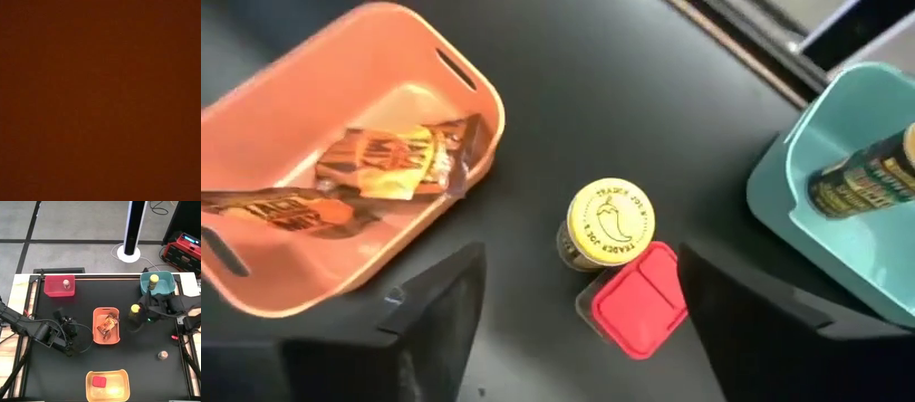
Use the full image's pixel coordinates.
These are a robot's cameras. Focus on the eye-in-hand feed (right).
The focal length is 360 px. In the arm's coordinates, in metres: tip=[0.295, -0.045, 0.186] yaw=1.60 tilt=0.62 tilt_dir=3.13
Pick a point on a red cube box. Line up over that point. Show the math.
Red cube box: pixel (639, 300)
Going straight down, the gripper lands at: (564, 280)
Offset right in the image ≈ 0.043 m
Offset up in the image ≈ -0.014 m
Image right, in the arm's axes = (cos(yaw), sin(yaw)) = (cos(1.60), sin(1.60)) = (-0.029, 1.000)
Image up, in the arm's axes = (-sin(yaw), cos(yaw)) = (-1.000, -0.029)
Move = offset right × image right + offset up × image up = 0.043 × (-0.029, 1.000) + (-0.014) × (-1.000, -0.029) = (0.013, 0.043) m
Target = tip + move = (0.295, -0.045) + (0.013, 0.043) = (0.308, -0.002) m
Distance to move = √(0.013² + 0.043²) = 0.045 m
Lined up to begin with (within 0.02 m)? 0.045 ≥ 0.02, so no
